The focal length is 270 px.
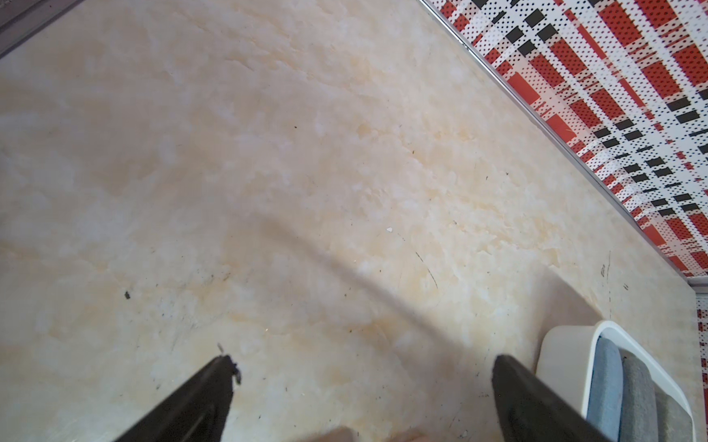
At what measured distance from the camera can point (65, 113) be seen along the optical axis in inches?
7.87

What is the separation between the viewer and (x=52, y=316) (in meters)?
0.179

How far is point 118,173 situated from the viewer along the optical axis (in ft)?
0.678

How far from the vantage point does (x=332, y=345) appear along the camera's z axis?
250 mm

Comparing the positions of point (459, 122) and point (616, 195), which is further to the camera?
point (616, 195)

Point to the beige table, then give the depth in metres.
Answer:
(262, 165), 0.253 metres

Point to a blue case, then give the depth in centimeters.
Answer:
(605,389), 29.4 centimeters

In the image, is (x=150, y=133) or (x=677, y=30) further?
(x=677, y=30)

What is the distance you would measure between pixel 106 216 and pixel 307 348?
18.0 cm

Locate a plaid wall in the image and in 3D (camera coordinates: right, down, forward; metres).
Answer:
(640, 81), at (0.444, -0.203, 0.409)

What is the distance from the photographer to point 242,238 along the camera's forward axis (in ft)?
0.769

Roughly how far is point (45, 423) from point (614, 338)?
541 mm

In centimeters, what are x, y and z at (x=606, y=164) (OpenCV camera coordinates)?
(51.0, -10.7, 53.7)

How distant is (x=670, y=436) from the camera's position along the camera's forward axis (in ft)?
1.080

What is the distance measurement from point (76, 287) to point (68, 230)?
36mm

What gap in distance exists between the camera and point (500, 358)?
3.60 inches

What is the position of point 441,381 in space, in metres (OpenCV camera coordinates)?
(0.094, 0.160, 0.292)

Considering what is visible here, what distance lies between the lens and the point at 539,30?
0.412m

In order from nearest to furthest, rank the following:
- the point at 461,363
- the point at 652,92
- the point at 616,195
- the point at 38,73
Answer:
1. the point at 38,73
2. the point at 461,363
3. the point at 652,92
4. the point at 616,195

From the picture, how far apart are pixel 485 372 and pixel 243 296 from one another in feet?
0.932

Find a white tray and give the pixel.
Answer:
[565,343]
